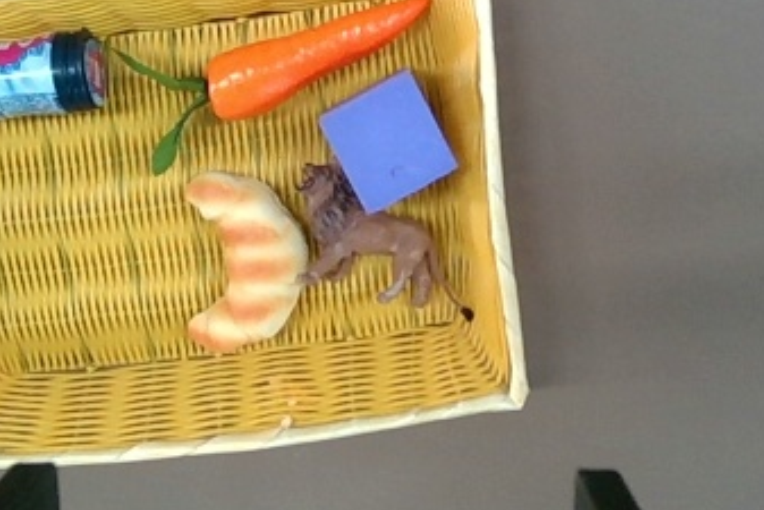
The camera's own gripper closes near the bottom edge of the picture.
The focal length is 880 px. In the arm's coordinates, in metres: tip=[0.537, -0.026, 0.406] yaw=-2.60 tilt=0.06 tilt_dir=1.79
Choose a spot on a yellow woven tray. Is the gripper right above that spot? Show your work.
Yellow woven tray: pixel (164, 427)
Going straight down, the gripper lands at: (371, 169)
Gap right in the image ≈ -0.132 m
Gap up in the image ≈ -0.163 m
Image right, in the arm's axes = (cos(yaw), sin(yaw)) = (cos(-2.60), sin(-2.60)) = (-0.857, -0.516)
Image up, in the arm's axes = (-sin(yaw), cos(yaw)) = (0.516, -0.857)
Move = gap right * image right + gap up * image up = -0.132 * (-0.857, -0.516) + (-0.163) * (0.516, -0.857) = (0.029, 0.208) m
Goal = tip + move = (0.537, -0.026) + (0.029, 0.208) = (0.566, 0.182) m
Length of the move = sqrt(0.029^2 + 0.208^2) = 0.210 m
Lined up (within 0.02 m)? 0.210 >= 0.02, so no
